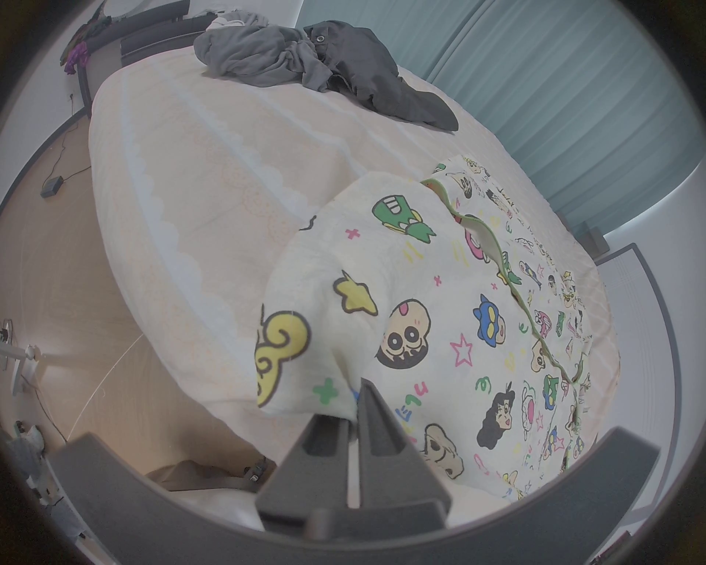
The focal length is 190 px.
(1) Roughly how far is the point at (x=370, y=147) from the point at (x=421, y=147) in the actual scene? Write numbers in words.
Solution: four inches
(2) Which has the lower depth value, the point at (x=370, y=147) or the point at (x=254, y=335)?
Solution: the point at (x=254, y=335)
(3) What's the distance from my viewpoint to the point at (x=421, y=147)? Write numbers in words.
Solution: nine inches
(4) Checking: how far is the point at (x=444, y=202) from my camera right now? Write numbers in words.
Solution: six inches
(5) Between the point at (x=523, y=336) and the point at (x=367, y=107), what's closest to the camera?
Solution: the point at (x=523, y=336)
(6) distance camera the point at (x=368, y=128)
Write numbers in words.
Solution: eight inches
